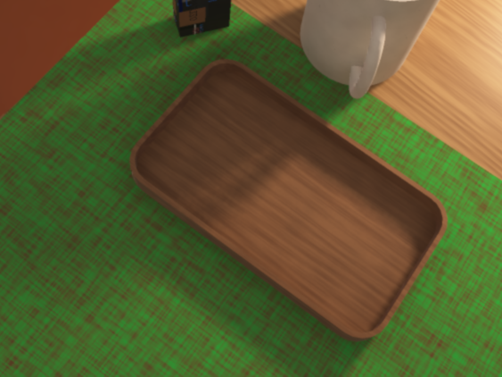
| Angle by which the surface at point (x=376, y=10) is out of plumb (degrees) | 0 deg |
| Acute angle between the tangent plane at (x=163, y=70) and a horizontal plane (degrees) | 0 deg |
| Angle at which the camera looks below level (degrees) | 70 deg |
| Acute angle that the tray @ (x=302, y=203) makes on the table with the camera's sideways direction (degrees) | 36 deg |
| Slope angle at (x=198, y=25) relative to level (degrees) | 90 deg |
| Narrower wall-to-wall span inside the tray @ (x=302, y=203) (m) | 0.119 metres |
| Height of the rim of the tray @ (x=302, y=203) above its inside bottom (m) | 0.015 metres |
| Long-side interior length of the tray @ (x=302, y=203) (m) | 0.218 metres |
